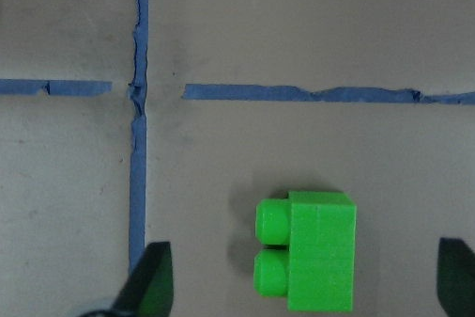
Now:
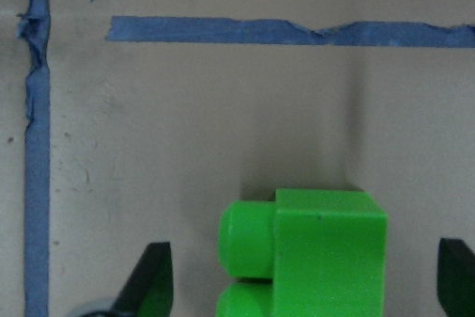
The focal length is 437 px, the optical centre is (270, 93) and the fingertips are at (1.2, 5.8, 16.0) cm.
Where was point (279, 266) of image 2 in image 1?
[292, 237]
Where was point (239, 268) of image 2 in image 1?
[269, 239]
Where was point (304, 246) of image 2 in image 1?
[307, 225]
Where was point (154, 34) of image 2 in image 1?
[212, 94]
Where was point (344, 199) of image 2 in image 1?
[331, 197]
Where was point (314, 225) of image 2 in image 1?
[313, 212]
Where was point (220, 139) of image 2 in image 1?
[253, 160]
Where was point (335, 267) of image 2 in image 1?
[326, 237]
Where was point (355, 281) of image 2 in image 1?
[337, 245]
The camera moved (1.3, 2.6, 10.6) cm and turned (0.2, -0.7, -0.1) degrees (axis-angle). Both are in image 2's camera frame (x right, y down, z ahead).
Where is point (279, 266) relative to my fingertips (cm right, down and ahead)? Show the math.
Same point in image 1: (292, 237)
Lens distortion: small
Corrected for the turn = (292, 237) rotated by (-0.2, 0.7, 0.1) degrees = (297, 239)
Disparity in y = 239 - 266 = -27 px
Pixels from centre = 239 - 93 = 146 px
Depth = (focal length * move down - pixels from centre * move ahead) / disparity = (437 * 2.6 - 146 * 10.6) / (-27) = (1136.2 - 1547.6) / (-27) = -411.4 / (-27) = 15.2 cm
Right of the camera = (x - centre x) * depth / focal length = (279 - 270) * 15.2 / 437 = 0.3 cm
Down from the camera = (y - centre y) * depth / focal length = (266 - 93) * 15.2 / 437 = 6.0 cm
From the fingertips = (right, down, depth) - fingertips = (0.3, 6.0, 15.2) - (1.2, 5.8, 16.0) = (-0.9, 0.2, -0.8) cm
Between the fingers? yes
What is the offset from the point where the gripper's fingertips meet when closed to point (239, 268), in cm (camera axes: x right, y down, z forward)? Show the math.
Same point in image 1: (269, 239)
Lens distortion: small
Corrected for the turn = (269, 239) rotated by (-0.2, 0.7, 0.1) degrees = (274, 241)
Disparity in x = 274 - 239 = 35 px
Pixels from centre = 274 - 270 = 4 px
Depth = (focal length * move right - pixels from centre * move ahead) / disparity = (437 * 1.3 - 4 * 10.6) / 35 = (568.1 - 42.4) / 35 = 525.7 / 35 = 15.0 cm
Right of the camera = (x - centre x) * depth / focal length = (239 - 270) * 15.0 / 437 = -1.1 cm
Down from the camera = (y - centre y) * depth / focal length = (268 - 93) * 15.0 / 437 = 6.0 cm
From the fingertips = (right, down, depth) - fingertips = (-1.1, 6.0, 15.0) - (1.2, 5.8, 16.0) = (-2.3, 0.2, -1.0) cm
Between the fingers? maybe
